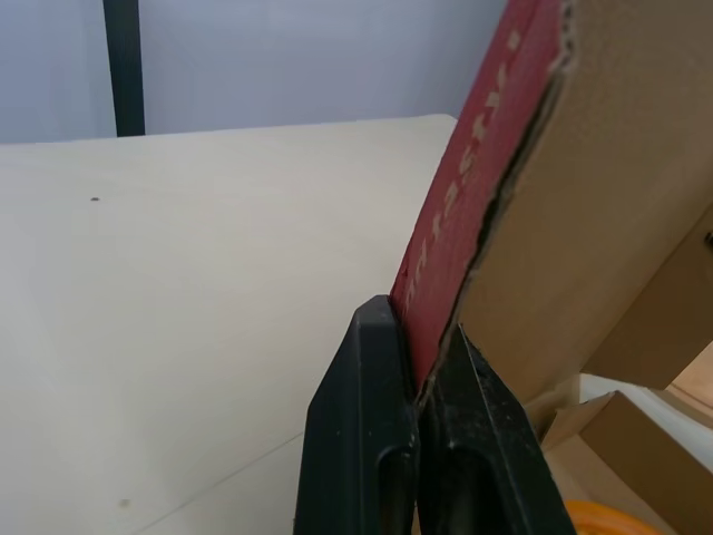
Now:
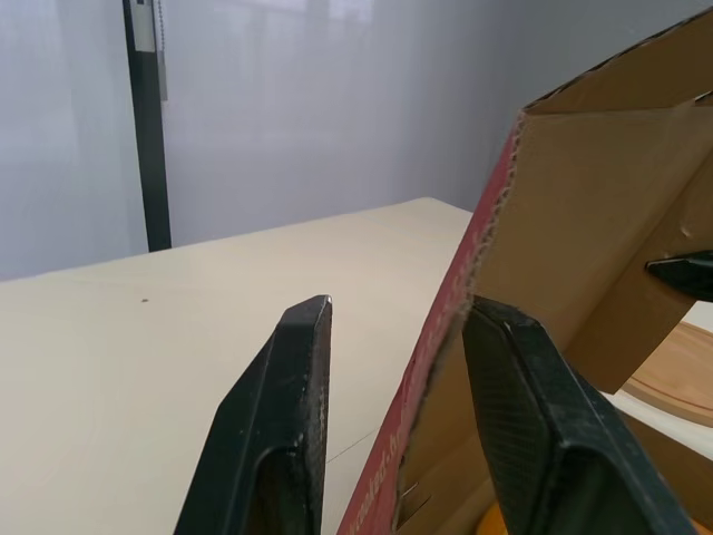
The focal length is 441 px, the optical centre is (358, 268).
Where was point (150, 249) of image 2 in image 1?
[119, 134]
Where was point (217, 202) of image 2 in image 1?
[203, 87]
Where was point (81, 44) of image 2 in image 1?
out of view
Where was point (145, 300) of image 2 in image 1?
[96, 199]
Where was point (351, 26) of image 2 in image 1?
out of view
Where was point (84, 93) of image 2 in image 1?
out of view
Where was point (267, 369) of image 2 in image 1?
on the gripper
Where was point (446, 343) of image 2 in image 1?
on the gripper
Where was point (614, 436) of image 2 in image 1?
on the gripper
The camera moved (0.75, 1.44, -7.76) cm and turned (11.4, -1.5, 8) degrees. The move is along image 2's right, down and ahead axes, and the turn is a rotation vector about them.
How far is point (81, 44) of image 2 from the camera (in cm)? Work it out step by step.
Same point in image 1: out of view, so can't triangulate
Depth ≈ 57.4 cm
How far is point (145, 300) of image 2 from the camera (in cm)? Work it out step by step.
Same point in image 1: (96, 199)
Lens distortion: small
With the camera's turn undone = (96, 199) rotated by (-11.4, 1.5, -8) degrees = (111, 323)
Shift in x = 111 - 145 = -34 px
Pixels from centre = 111 - 358 = -247 px
Depth = (focal length * move right - pixels from centre * move ahead) / shift = (441 * 0.75 - (-247) * (-7.76)) / (-34) = (330.75 - 1916.72) / (-34) = -1585.97 / (-34) = 46.6 cm
